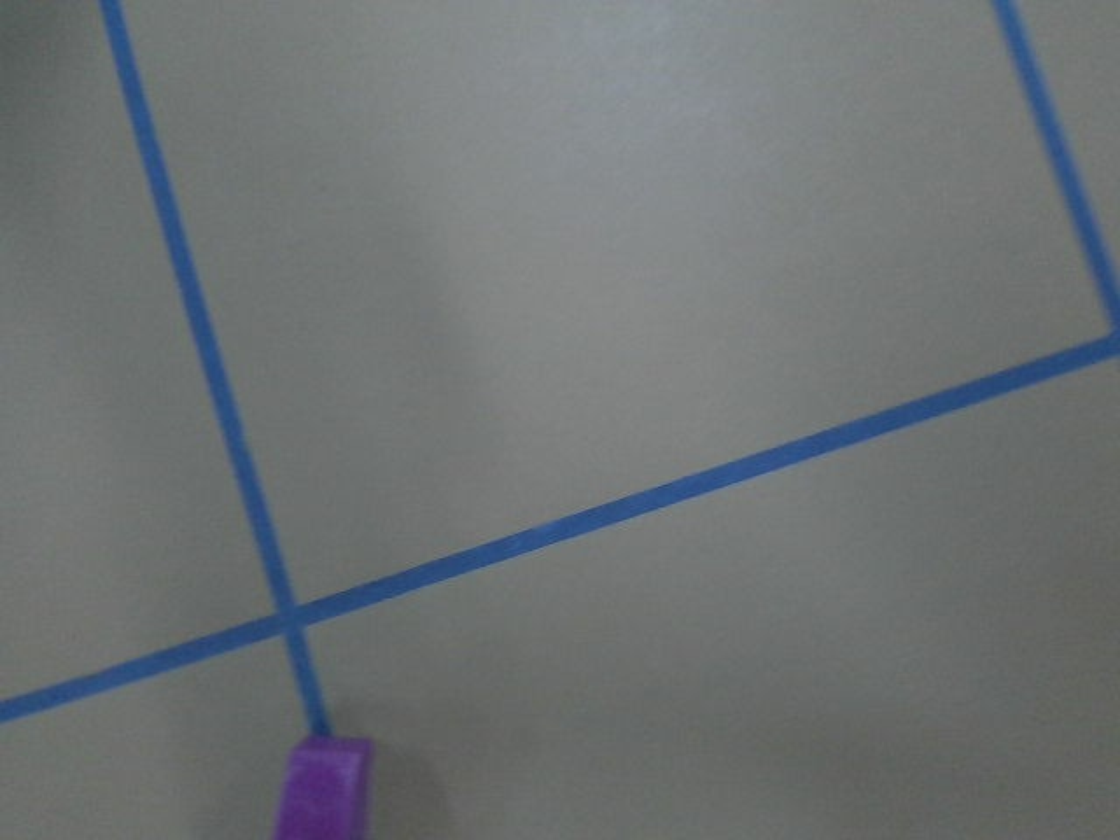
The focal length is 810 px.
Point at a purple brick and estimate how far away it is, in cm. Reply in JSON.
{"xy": [328, 769], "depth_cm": 33.5}
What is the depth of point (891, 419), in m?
0.356
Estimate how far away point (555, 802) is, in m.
0.354
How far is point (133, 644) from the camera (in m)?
0.368
